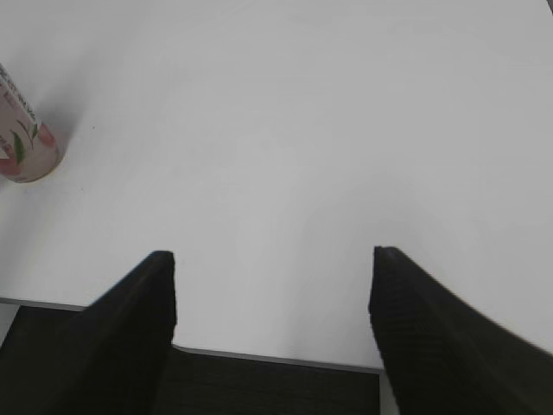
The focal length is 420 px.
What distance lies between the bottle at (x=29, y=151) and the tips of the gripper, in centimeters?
37.4
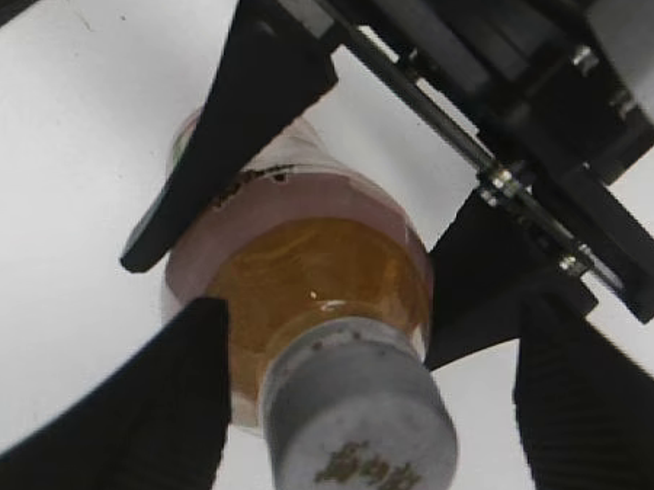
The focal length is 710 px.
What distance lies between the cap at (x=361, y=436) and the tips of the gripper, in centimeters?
1.8
